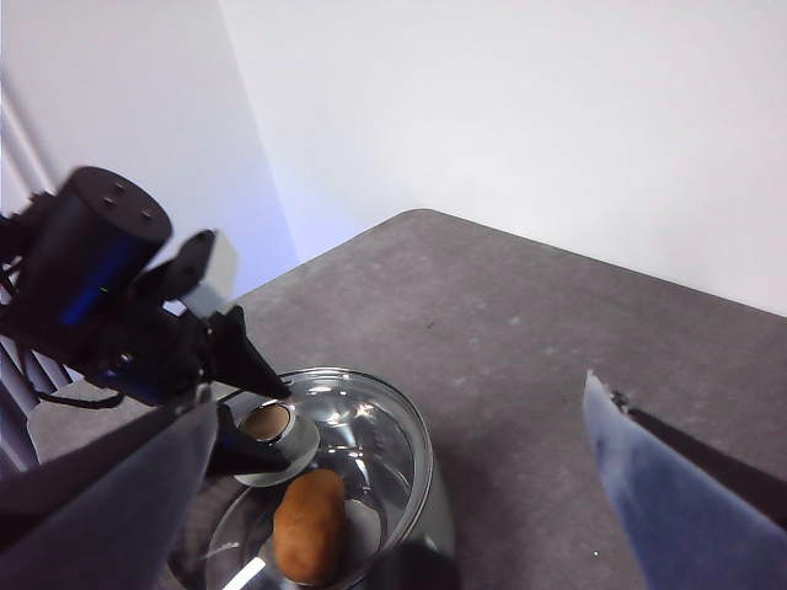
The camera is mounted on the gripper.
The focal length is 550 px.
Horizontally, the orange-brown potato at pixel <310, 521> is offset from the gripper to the left.
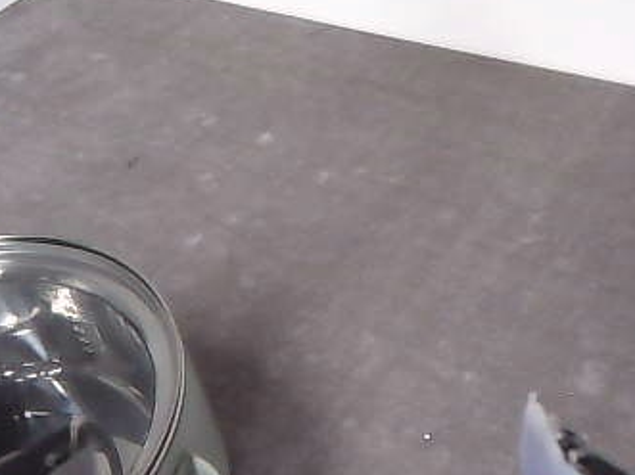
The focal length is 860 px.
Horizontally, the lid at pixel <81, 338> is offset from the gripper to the left.
